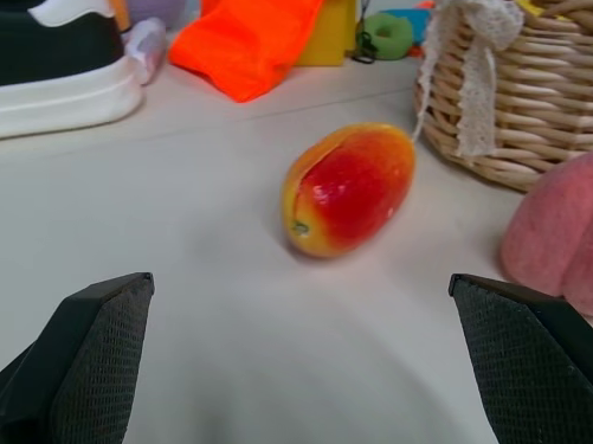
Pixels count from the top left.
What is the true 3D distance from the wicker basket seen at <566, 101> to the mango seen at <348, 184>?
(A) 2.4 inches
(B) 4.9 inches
B
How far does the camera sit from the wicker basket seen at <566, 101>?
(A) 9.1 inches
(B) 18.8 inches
A
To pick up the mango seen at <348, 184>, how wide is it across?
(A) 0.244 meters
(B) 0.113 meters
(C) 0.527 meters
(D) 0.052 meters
D
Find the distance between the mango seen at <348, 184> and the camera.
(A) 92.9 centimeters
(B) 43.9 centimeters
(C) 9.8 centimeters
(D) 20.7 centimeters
D
